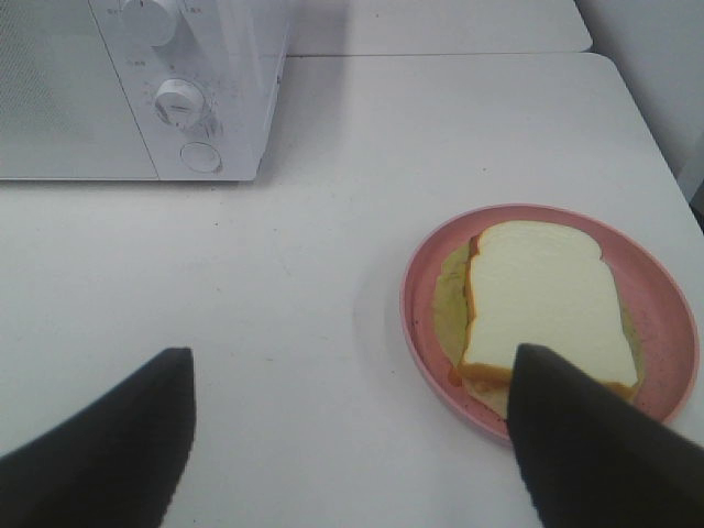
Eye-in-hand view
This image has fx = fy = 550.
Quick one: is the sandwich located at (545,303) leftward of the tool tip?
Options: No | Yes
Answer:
No
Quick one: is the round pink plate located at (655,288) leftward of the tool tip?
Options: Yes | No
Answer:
No
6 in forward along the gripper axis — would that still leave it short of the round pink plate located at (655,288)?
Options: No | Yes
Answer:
Yes
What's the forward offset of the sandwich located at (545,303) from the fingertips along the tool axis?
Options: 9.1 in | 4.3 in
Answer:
9.1 in
